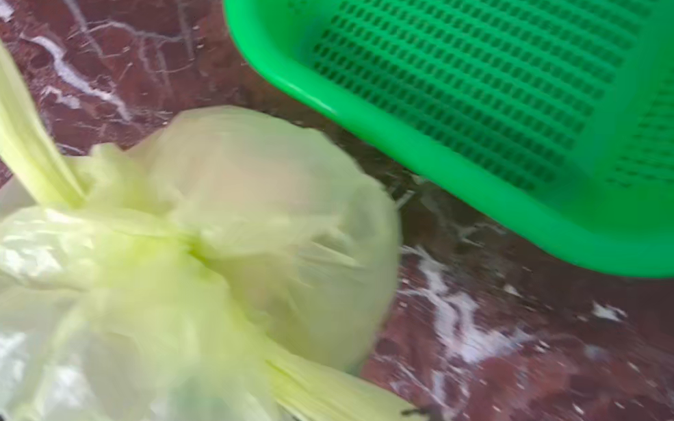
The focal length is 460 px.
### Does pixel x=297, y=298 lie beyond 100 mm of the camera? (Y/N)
Y.

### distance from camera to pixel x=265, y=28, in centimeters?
24.1 cm.

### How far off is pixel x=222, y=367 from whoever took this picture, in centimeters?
13.8 cm.

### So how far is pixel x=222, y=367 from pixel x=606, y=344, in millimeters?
266 mm.

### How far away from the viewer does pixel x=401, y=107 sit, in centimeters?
33.5 cm.

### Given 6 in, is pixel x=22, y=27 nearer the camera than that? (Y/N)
N.

